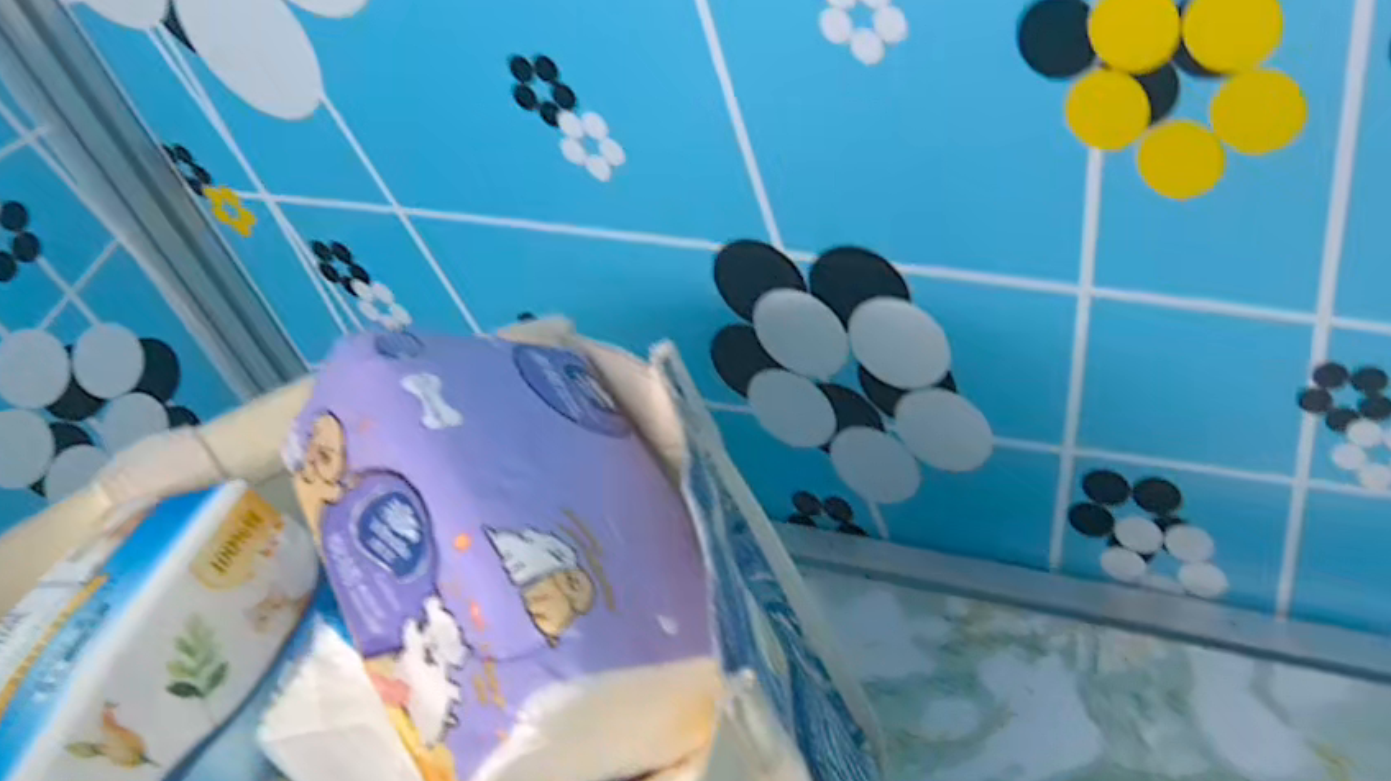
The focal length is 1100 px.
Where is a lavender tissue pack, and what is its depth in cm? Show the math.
Pixel: (511, 561)
Edges: (341, 608), (677, 491)
Size in pixels = √((677 - 341)² + (608 - 491)²) = 356 px
Real size ≈ 10.2 cm
Depth = focal length × real size / size in pixels = 1100 × 10.2 / 356 = 31.5 cm
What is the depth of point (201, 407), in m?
0.81
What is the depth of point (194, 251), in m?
0.75
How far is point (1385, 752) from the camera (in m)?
0.50
